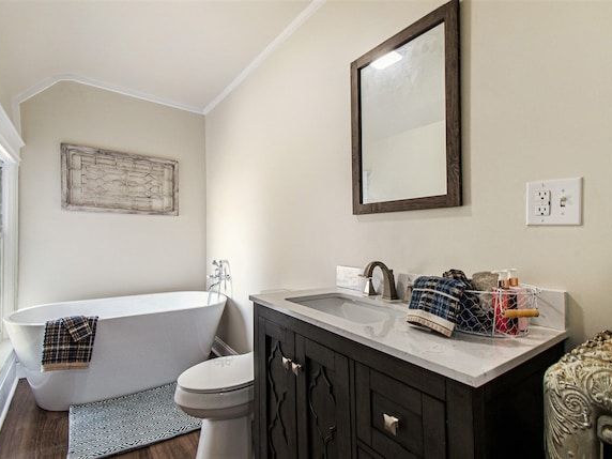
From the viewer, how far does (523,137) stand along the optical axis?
104 cm

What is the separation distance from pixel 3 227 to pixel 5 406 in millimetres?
1336

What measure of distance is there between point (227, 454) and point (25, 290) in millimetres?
2389

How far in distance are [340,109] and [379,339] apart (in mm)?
1313

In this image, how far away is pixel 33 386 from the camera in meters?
2.20

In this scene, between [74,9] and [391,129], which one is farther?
[74,9]

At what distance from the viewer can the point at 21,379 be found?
2673 millimetres

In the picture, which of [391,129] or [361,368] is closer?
[361,368]

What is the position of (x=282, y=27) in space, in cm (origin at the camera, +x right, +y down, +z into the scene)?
(-15, -135, 216)

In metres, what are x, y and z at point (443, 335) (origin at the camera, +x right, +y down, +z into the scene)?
(0.39, 0.30, 0.91)

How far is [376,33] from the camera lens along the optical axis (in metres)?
1.56

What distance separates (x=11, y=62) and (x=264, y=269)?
2202mm

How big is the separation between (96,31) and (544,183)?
8.94 feet

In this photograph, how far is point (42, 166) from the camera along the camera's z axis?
9.39 feet

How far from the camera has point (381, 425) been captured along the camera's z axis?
0.85 meters

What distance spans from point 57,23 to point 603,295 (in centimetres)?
300

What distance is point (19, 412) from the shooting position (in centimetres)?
221

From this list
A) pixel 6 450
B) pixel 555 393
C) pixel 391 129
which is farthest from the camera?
pixel 6 450

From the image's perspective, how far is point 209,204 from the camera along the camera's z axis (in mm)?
3595

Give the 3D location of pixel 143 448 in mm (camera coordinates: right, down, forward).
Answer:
(-920, 1246, 1854)

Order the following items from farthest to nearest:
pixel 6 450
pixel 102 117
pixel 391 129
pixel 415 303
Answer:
pixel 102 117 → pixel 6 450 → pixel 391 129 → pixel 415 303

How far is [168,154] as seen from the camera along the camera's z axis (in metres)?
3.49

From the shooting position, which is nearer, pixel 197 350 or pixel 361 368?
pixel 361 368
